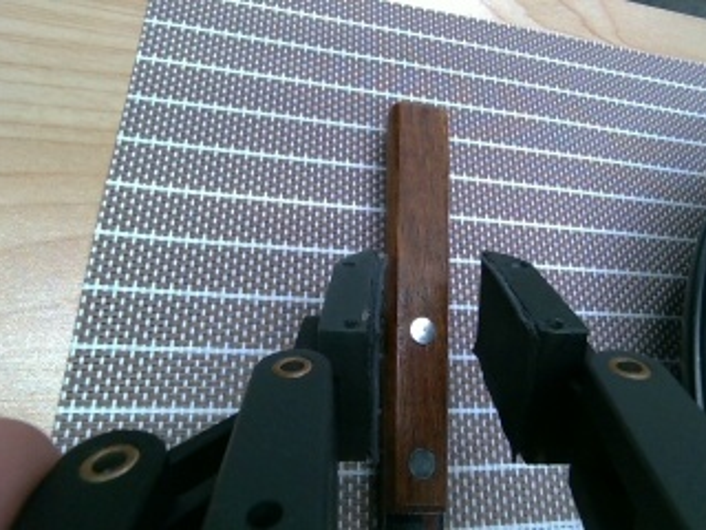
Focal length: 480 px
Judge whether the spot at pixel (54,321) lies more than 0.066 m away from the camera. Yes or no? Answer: yes
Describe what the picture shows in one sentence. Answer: A black two-jawed gripper is positioned around a brown wooden handle with two metal rivets, which lies on a woven striped placemat on a light wooden table.
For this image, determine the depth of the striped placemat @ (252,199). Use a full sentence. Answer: From the viewpoint of this photo, the striped placemat @ (252,199) is 0.124 m away.
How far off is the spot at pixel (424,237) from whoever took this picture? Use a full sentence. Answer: The distance from the camera to the spot at pixel (424,237) comes out to 0.100 m.
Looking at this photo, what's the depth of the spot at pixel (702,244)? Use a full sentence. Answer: Relative to the camera, the spot at pixel (702,244) sits at a depth of 0.109 m.
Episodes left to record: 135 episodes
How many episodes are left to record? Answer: There are 135 episodes left to record.
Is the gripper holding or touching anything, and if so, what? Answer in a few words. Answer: Possibly touching the handle, not gripping it
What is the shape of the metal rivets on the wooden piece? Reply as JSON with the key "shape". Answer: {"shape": "round"}
